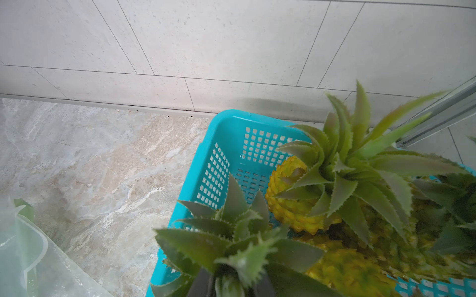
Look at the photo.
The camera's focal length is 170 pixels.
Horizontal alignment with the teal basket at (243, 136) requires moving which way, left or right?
Right
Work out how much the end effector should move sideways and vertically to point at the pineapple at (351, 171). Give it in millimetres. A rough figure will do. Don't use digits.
Right eighty-nine millimetres / up twenty-three millimetres
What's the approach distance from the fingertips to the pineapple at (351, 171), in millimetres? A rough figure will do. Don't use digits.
Forty-five millimetres
